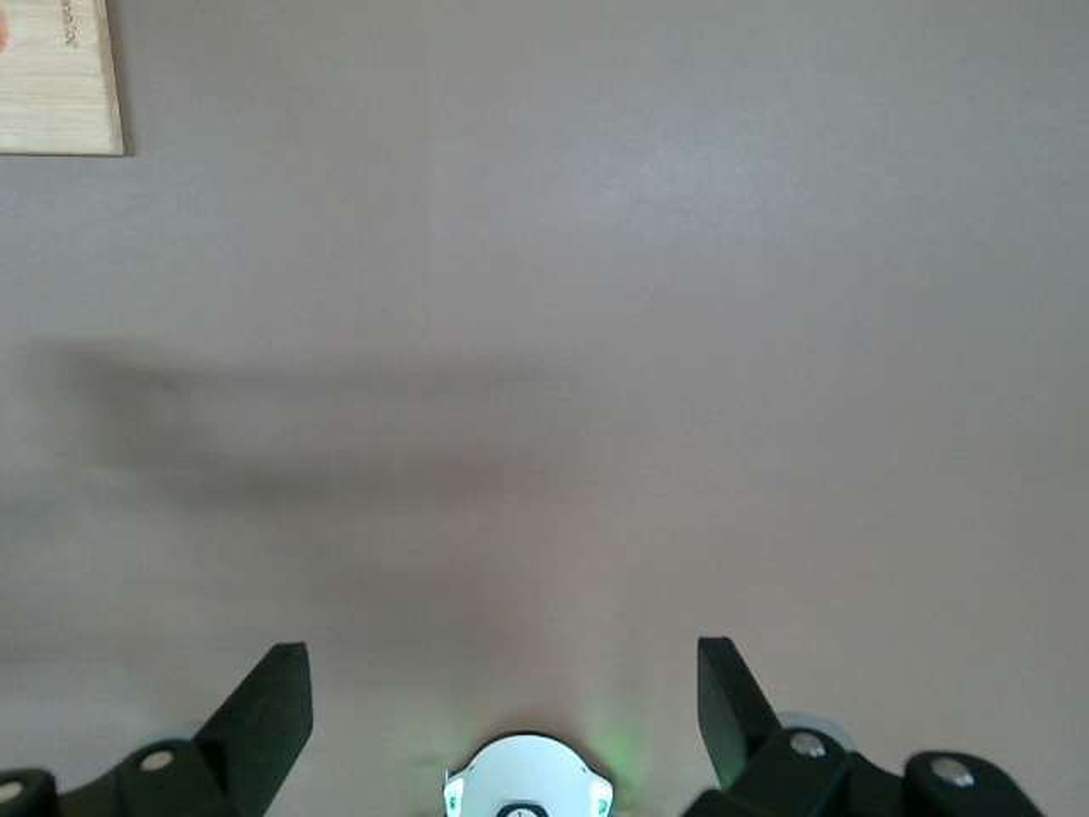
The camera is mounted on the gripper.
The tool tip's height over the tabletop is 47.9 cm.
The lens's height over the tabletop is 62.3 cm.
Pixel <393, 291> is 0.0 cm above the tabletop.
